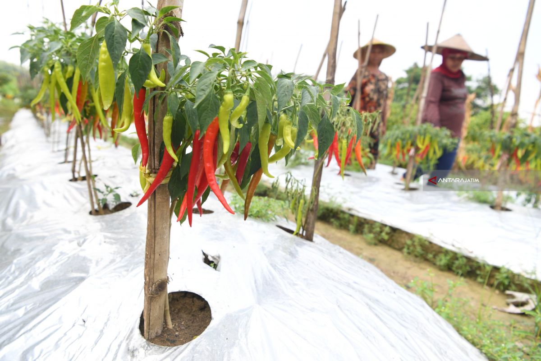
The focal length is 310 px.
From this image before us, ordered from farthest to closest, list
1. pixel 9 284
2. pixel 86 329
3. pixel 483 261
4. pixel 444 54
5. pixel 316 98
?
pixel 444 54, pixel 483 261, pixel 9 284, pixel 86 329, pixel 316 98

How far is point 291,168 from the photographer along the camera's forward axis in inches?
187

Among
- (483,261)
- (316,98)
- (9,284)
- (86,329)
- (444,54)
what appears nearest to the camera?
(316,98)

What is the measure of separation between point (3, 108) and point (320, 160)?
51.6 feet

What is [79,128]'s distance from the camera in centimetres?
205

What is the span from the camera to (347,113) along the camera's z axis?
176 cm

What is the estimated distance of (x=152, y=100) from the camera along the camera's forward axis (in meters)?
0.81

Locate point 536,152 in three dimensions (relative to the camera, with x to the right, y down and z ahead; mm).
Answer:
(2739, -286, 3244)

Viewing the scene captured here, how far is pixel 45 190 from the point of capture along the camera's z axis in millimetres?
2246

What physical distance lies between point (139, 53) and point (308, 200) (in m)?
1.52

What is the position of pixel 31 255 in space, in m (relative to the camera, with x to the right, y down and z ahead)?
(-1.13, 0.35, 1.50)

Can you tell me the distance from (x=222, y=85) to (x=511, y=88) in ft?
12.4

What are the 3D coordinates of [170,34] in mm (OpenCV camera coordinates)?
(-213, -309, 670)

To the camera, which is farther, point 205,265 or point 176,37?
point 205,265

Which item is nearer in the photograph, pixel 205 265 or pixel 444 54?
pixel 205 265

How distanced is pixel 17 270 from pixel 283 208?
148 cm

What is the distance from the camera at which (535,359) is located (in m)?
1.54

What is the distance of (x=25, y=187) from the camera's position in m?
2.24

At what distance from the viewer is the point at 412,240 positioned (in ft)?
9.66

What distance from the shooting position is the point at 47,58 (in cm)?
149

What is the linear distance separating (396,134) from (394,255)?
1.72 m

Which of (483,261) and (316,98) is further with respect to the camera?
(483,261)

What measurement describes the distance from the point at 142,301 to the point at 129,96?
0.74 m
